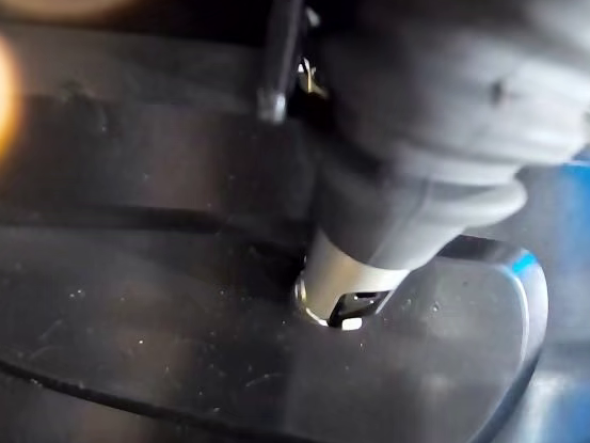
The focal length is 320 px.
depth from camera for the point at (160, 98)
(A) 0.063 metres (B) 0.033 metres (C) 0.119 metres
(C) 0.119 metres
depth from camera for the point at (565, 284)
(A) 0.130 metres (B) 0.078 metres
(A) 0.130 metres
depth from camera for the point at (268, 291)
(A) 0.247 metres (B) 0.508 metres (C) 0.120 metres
(C) 0.120 metres
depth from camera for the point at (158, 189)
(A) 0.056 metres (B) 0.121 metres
(B) 0.121 metres
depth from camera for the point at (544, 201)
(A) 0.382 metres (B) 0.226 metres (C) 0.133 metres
(C) 0.133 metres
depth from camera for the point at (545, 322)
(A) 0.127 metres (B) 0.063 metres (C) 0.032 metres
(A) 0.127 metres
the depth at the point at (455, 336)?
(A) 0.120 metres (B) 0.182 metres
(A) 0.120 metres
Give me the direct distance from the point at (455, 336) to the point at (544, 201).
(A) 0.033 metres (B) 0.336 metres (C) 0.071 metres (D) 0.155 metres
(C) 0.071 metres
